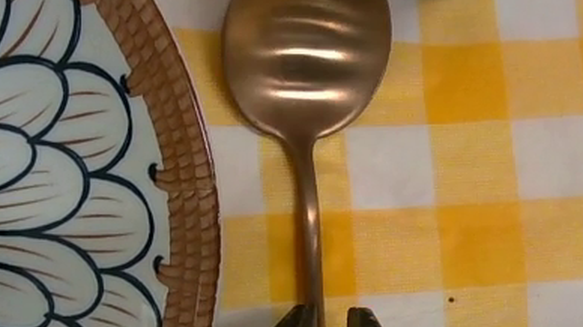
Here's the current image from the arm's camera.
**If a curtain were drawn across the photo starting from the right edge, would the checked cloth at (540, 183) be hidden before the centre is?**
yes

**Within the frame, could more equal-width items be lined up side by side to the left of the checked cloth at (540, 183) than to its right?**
yes

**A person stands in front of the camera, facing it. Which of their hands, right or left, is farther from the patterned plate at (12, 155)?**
left

